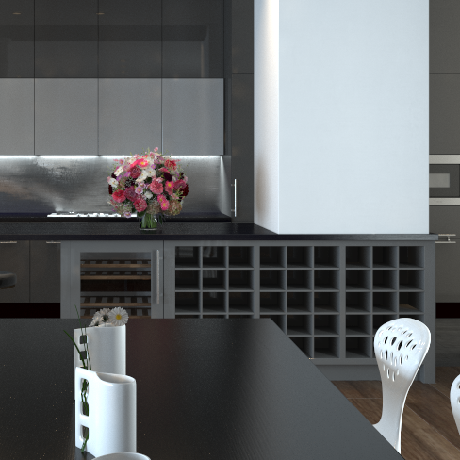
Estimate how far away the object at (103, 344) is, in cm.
227.1
